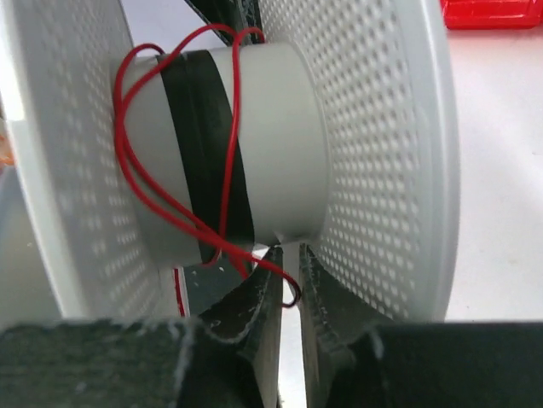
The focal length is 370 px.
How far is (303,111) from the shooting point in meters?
0.132

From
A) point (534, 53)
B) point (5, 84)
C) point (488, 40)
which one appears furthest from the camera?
point (488, 40)

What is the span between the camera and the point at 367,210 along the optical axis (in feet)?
0.354

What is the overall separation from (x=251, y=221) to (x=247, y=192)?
12 mm

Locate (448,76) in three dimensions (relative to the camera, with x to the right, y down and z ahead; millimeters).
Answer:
(35, -25, 70)

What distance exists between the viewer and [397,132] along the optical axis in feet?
0.275

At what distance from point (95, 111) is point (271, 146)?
0.185ft

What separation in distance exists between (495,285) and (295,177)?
0.824 ft

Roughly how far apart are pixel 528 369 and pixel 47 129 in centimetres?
9.1

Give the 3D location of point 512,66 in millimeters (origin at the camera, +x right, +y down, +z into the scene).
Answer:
(284, -162, 415)

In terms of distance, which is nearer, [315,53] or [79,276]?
[79,276]

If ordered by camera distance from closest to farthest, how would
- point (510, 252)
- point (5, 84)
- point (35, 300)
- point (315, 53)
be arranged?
point (5, 84)
point (315, 53)
point (510, 252)
point (35, 300)

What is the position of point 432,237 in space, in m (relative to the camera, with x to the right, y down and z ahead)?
(0.035, 0.007, 0.079)

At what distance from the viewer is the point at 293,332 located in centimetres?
34.2

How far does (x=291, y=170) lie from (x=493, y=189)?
0.955 ft

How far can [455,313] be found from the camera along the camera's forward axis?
0.967 ft

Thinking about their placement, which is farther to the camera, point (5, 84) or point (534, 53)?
point (534, 53)

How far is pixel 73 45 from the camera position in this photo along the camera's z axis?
10.3 cm

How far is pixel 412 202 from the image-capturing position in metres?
0.082

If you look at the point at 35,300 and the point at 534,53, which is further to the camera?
the point at 35,300

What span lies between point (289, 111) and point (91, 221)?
74 mm

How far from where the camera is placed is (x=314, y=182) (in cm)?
13.7

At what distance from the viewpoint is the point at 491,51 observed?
0.439m
